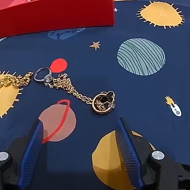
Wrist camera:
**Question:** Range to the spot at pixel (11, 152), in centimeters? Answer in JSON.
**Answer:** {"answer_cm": 7.8}

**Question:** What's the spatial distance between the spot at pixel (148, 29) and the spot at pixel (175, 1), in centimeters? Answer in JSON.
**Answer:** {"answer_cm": 10.9}

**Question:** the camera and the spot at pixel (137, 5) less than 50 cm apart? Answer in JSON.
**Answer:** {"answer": true}

